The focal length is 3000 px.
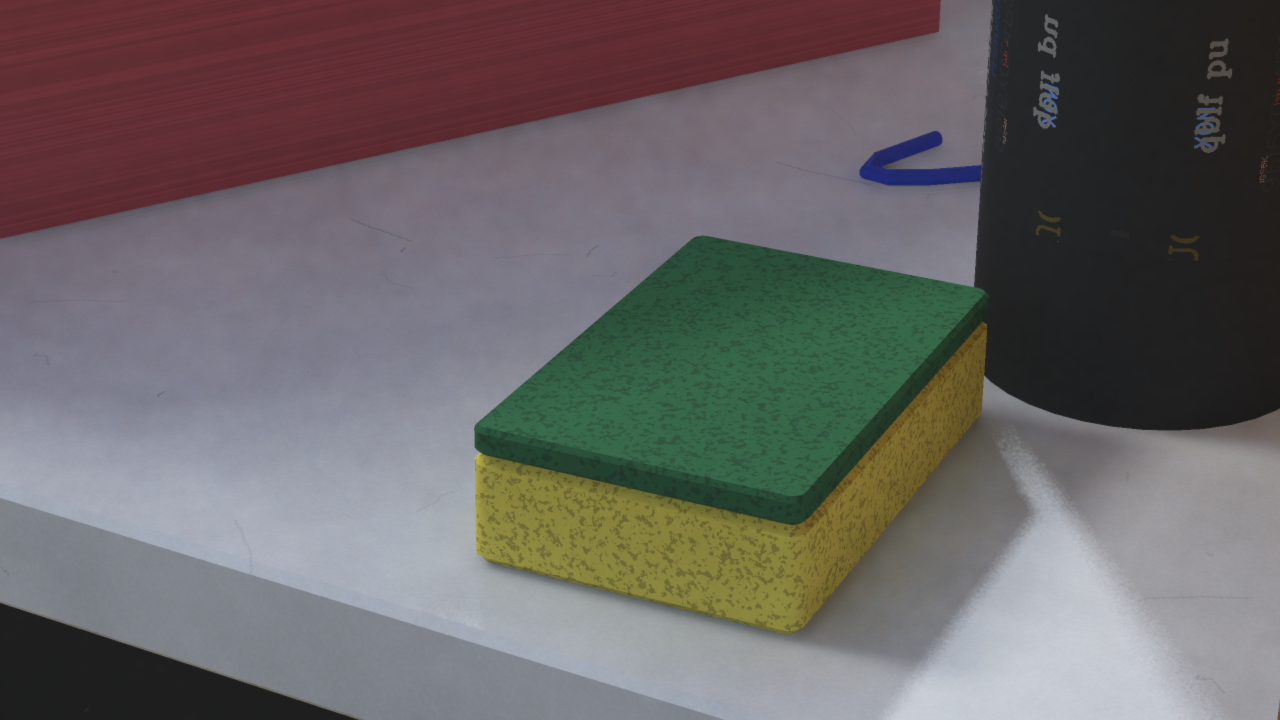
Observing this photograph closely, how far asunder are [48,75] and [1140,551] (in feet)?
0.962

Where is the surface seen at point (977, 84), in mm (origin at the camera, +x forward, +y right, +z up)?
(841, 95, 77)

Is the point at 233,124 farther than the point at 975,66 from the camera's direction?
No

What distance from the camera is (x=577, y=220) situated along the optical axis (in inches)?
29.49

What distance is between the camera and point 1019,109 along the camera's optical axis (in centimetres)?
63.6

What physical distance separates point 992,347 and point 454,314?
0.126 m

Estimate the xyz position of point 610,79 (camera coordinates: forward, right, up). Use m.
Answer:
(0.818, -0.008, 0.077)

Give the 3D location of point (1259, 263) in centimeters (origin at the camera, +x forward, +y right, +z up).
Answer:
(63.5, 13.1, 2.0)

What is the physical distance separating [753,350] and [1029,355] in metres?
0.075

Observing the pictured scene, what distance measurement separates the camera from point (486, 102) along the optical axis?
2.619ft

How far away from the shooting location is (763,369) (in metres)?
0.602

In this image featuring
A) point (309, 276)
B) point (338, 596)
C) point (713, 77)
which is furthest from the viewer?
point (713, 77)

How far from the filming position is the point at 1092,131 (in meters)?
0.623

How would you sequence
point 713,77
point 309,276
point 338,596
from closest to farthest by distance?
point 338,596 < point 309,276 < point 713,77

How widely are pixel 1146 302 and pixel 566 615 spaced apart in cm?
14.9

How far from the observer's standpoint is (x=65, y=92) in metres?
0.728

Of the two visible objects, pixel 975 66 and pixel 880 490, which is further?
pixel 975 66

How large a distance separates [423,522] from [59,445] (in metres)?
0.086

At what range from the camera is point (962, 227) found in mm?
748

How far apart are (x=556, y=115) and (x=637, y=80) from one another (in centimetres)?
2.7

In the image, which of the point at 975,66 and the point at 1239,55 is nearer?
the point at 1239,55

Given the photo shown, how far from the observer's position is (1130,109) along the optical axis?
61.7cm

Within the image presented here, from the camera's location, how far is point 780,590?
1.841 ft
